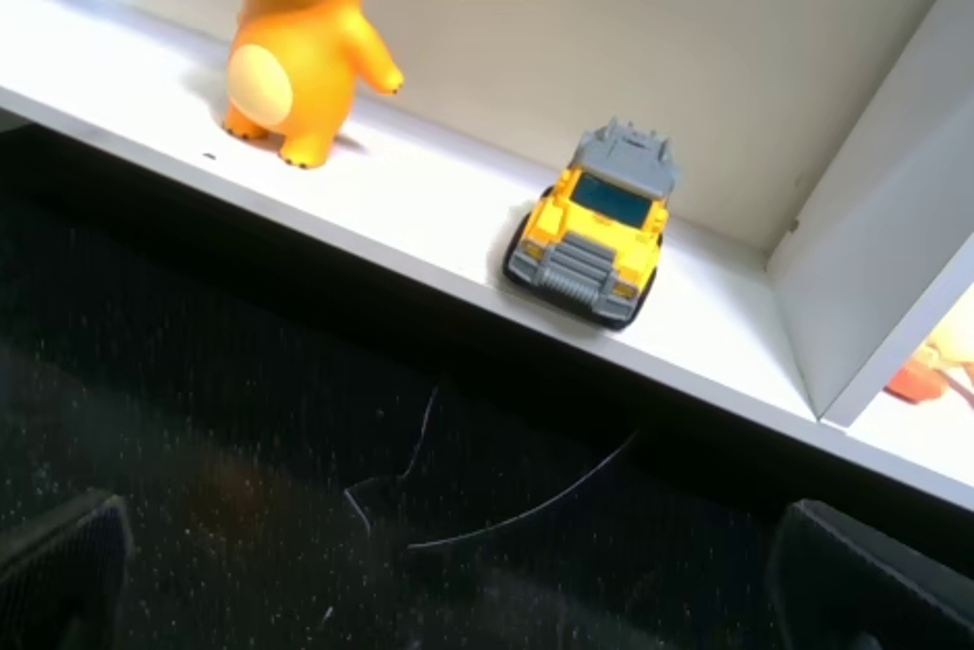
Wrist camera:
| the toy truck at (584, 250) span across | 5.4 cm |
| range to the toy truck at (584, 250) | 27.6 cm |
